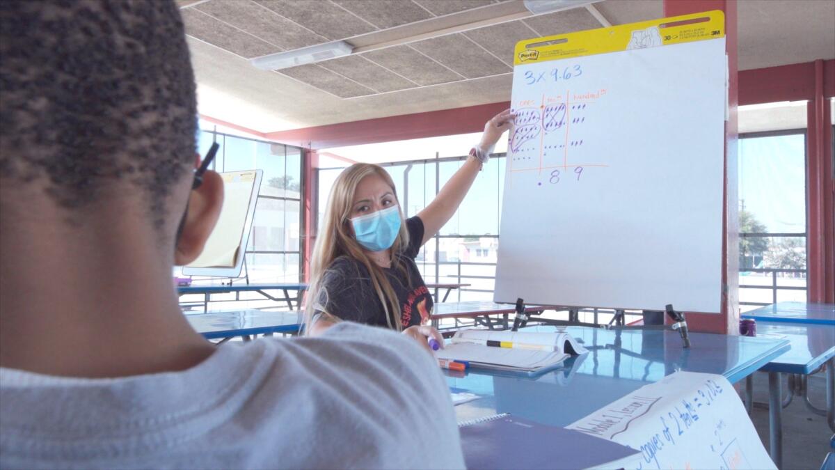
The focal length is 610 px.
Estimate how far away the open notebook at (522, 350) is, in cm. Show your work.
Edges: (443, 346), (589, 351)
True span ≈ 35.9 cm
Span in pixels = √((589 - 443)² + (351 - 346)²) = 146 px
Distance = focal length × true span / span in pixels = 610 × 35.9 / 146 = 150.0 cm
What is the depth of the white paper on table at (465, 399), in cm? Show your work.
Edges: (451, 399), (480, 397)
True span ≈ 5.1 cm
Span in pixels = √((480 - 451)² + (399 - 397)²) = 29 px
Distance = focal length × true span / span in pixels = 610 × 5.1 / 29 = 107.3 cm
